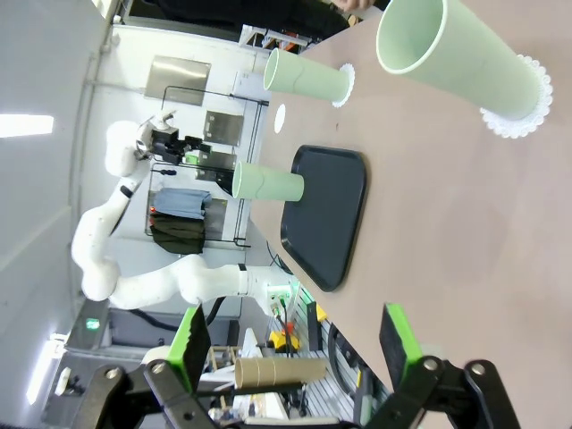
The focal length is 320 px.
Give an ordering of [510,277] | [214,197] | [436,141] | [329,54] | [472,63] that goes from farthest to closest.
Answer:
[214,197]
[329,54]
[436,141]
[510,277]
[472,63]

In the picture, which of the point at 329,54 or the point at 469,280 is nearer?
the point at 469,280

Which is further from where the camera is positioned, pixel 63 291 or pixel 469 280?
pixel 63 291

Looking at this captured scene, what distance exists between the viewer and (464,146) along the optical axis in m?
0.335

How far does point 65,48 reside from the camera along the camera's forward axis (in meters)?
2.297

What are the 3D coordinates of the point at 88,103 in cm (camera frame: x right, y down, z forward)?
(-249.0, -154.2, 332.7)

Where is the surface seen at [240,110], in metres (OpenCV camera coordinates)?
(-0.633, -1.564, 4.161)

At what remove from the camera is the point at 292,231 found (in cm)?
80.7

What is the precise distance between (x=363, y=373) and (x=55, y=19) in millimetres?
3274

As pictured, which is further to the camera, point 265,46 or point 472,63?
point 265,46

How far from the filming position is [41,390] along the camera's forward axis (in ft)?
8.384

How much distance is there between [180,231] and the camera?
404.6 centimetres

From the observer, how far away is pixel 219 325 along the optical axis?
4819 millimetres

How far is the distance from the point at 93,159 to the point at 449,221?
4.363 m

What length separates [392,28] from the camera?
241mm

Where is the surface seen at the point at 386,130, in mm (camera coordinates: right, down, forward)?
(156, -152, 482)

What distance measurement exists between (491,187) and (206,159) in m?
4.187

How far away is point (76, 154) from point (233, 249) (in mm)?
2518

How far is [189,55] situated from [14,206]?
285.9 cm

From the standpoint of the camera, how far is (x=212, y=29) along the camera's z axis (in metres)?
3.727

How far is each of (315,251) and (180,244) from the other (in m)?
3.707

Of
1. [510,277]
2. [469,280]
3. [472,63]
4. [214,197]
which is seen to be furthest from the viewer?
[214,197]

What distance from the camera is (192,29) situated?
364.4 centimetres
